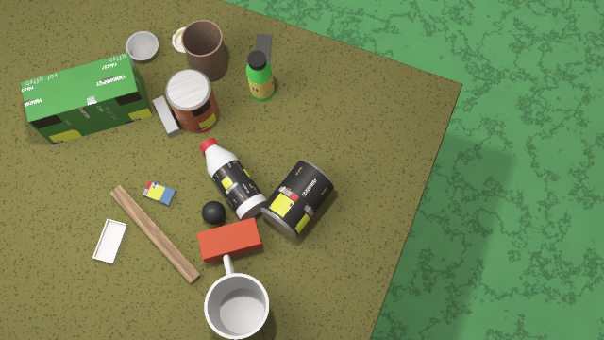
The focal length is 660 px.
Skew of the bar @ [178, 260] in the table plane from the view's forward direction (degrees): 40
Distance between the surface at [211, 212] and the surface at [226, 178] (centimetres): 6
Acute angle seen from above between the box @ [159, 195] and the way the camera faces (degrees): 65
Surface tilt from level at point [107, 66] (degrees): 0
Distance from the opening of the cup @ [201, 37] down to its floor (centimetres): 10
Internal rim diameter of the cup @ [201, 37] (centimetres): 6
